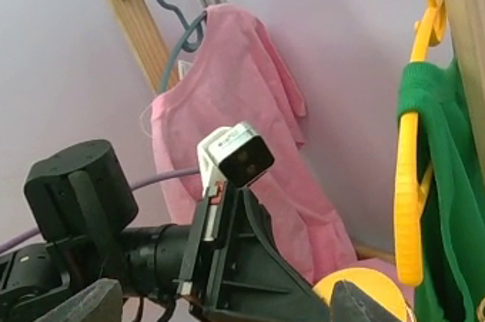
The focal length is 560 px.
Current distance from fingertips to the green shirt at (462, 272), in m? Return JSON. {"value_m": 0.36}
